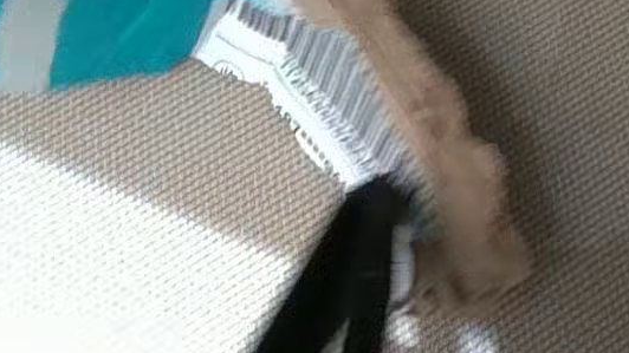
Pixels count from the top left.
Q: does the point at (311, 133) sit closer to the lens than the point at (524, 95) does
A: yes
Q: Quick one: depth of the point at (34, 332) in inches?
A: The picture puts the point at (34, 332) at a depth of 6.7 in.
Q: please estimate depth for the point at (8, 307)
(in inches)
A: The depth of the point at (8, 307) is 6.8 in.
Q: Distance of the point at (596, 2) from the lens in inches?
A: Relative to the camera, the point at (596, 2) sits at a depth of 6.8 in.
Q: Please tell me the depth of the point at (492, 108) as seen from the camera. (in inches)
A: In this image, the depth of the point at (492, 108) is roughly 6.6 in.
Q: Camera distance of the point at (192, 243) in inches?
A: In this image, the depth of the point at (192, 243) is roughly 6.7 in.
